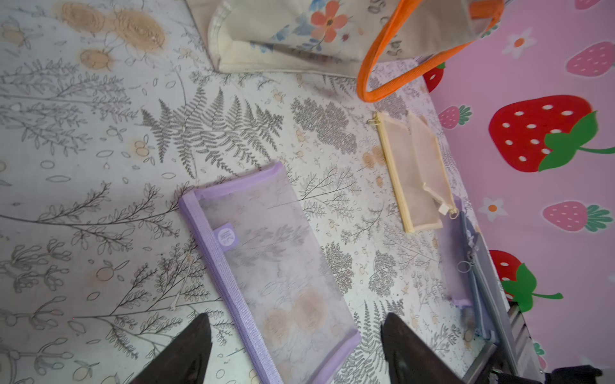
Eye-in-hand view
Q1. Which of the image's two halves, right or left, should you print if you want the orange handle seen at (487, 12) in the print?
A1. Right.

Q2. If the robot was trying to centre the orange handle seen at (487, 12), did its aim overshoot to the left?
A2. Yes.

